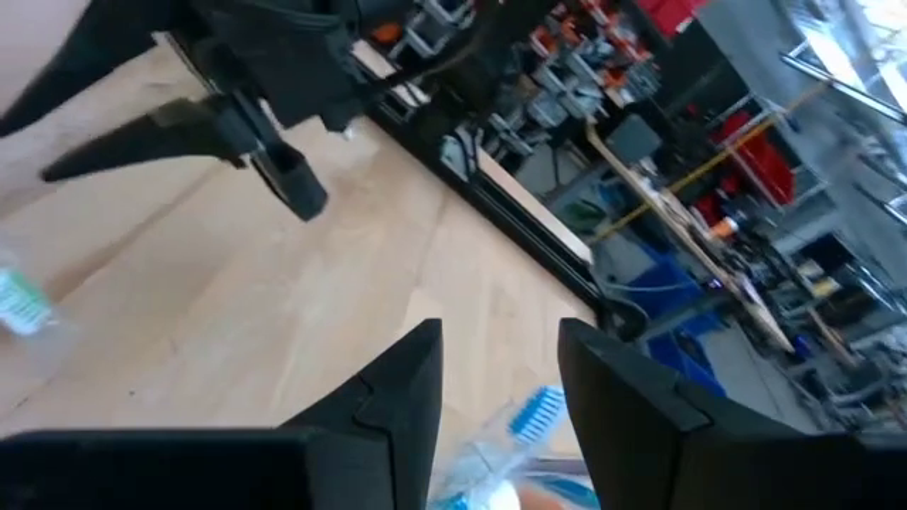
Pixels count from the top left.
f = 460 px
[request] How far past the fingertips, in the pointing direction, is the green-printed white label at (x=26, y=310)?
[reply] Estimated 86 mm.
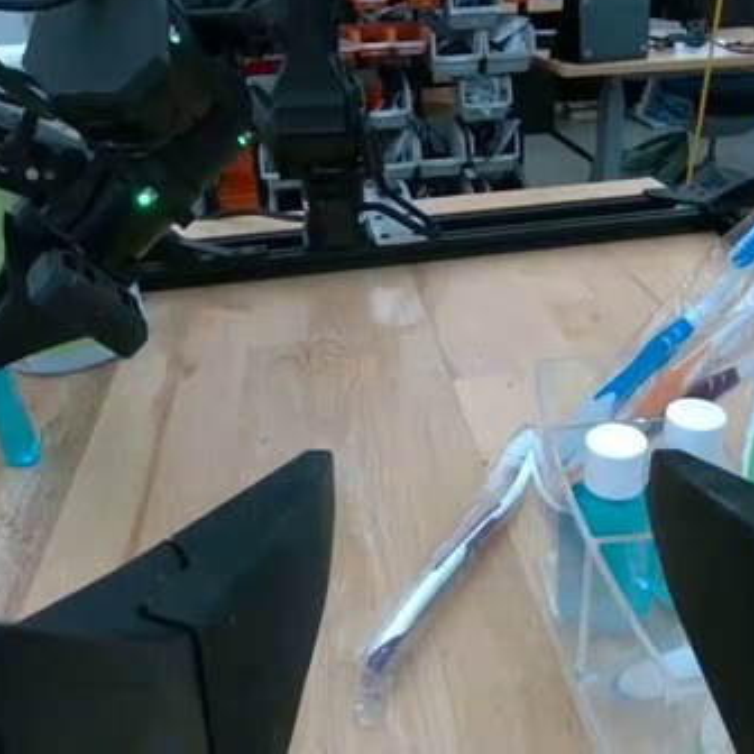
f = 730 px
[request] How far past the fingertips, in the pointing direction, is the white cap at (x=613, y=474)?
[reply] Estimated 128 mm.
